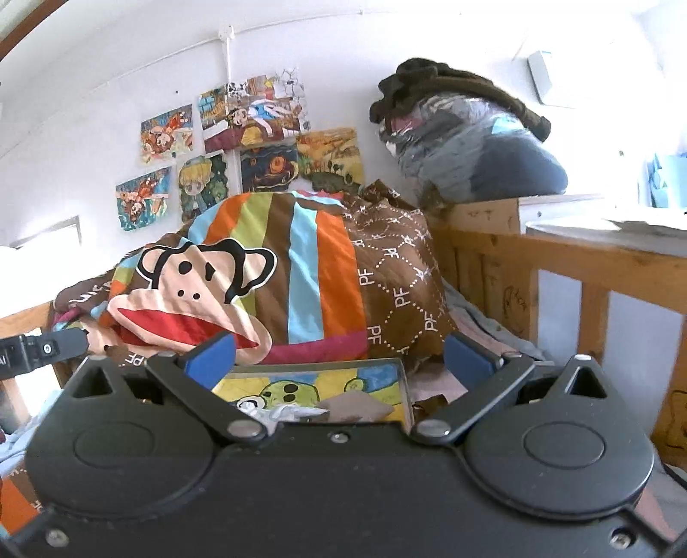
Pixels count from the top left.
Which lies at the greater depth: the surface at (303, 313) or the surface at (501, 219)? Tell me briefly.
Farther: the surface at (501, 219)
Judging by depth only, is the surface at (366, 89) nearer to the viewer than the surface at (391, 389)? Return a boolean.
False
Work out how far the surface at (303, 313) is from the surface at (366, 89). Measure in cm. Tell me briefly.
~112.3 cm
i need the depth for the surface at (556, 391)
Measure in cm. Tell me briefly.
6.2 cm, roughly.
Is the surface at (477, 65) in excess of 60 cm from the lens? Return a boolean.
True
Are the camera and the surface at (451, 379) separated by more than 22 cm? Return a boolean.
True
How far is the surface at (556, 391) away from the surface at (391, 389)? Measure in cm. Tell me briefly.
About 45.6 cm apart.
